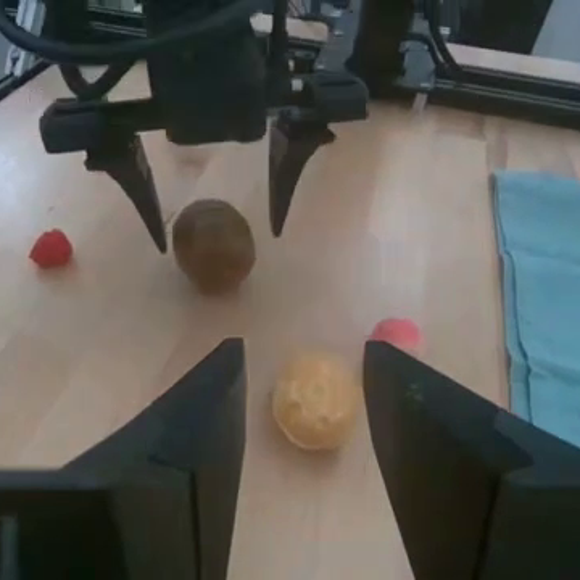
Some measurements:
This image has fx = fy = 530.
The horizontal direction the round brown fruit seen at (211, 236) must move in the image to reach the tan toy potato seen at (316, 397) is right.
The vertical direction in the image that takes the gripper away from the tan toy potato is up.
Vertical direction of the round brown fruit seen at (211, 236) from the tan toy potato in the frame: up
